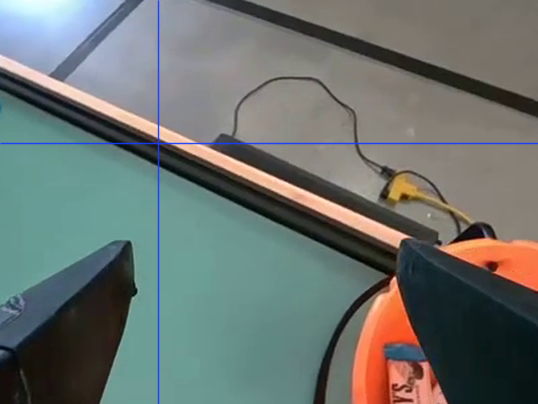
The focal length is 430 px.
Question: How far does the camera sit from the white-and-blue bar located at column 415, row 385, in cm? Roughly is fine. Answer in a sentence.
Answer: From where the picture was taken, the white-and-blue bar located at column 415, row 385 is about 33 cm away.

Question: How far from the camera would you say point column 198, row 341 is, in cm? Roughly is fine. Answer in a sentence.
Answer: Seen from the camera, point column 198, row 341 lies at a depth of 35 cm.

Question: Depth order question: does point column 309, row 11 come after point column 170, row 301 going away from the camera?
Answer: Yes

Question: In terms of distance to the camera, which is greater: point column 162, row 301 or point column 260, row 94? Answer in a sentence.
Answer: Comparing point column 260, row 94 and point column 162, row 301, the more distant object is point column 260, row 94.

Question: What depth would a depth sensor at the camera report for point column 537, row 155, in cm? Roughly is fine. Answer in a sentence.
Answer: The distance from the camera to point column 537, row 155 is 146 cm.

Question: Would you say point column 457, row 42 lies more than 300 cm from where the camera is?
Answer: No

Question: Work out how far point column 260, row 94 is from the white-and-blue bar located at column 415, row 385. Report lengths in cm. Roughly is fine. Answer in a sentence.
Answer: A string stretched from point column 260, row 94 to the white-and-blue bar located at column 415, row 385 would measure 135 cm.

